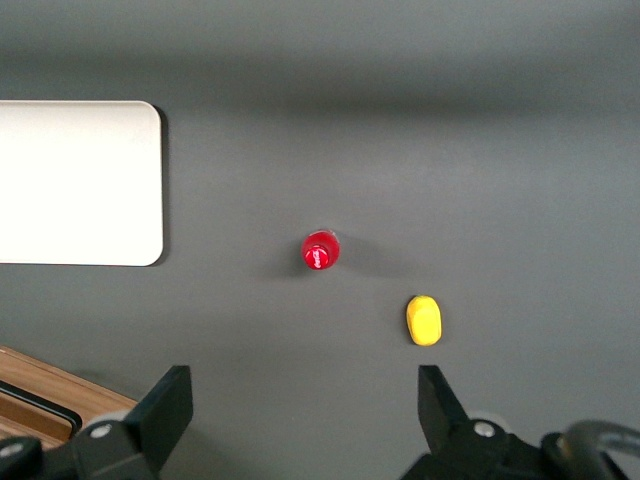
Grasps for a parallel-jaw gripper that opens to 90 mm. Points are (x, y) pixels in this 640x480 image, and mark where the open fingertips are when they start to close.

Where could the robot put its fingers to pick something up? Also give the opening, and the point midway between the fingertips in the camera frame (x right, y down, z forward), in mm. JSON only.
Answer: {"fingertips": [[298, 240], [339, 259]], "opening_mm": 57, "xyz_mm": [-7, 12, 480]}

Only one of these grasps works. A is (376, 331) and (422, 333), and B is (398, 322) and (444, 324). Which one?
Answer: B

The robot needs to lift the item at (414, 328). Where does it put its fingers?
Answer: [[400, 319], [443, 315]]

